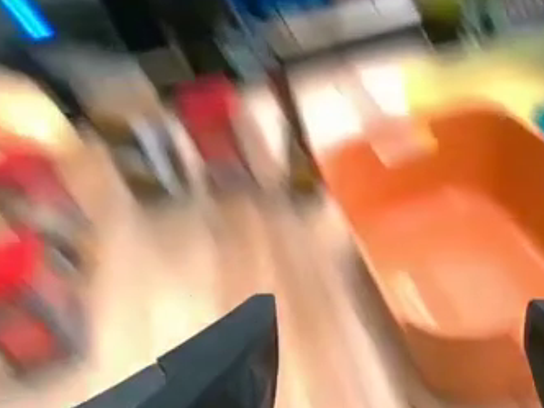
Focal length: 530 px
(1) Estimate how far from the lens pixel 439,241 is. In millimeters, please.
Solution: ~386 millimeters.
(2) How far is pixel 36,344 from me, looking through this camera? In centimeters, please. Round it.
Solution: ~37 centimeters.
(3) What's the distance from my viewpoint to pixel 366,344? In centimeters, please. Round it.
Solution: ~33 centimeters.
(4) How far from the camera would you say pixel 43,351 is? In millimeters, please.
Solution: ~374 millimeters.
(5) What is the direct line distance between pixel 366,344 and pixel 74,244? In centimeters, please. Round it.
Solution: ~27 centimeters.
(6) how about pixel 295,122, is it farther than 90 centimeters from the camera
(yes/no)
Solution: No.
